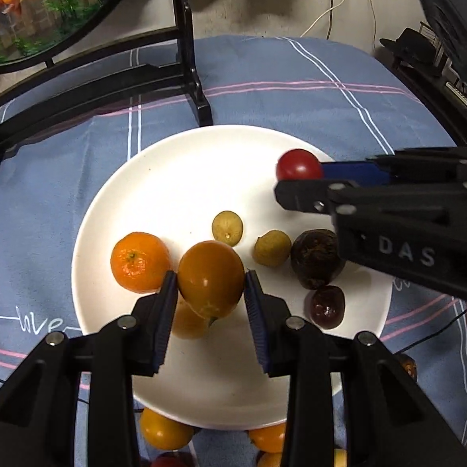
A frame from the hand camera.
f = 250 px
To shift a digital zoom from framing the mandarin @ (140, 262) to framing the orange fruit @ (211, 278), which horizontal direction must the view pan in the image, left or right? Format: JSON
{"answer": "right"}
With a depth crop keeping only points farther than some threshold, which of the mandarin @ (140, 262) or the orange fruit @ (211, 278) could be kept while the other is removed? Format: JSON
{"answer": "the mandarin"}
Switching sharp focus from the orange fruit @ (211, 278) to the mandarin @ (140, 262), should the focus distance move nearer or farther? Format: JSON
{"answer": "farther"}
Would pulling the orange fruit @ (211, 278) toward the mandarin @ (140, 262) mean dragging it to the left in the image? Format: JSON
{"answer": "yes"}
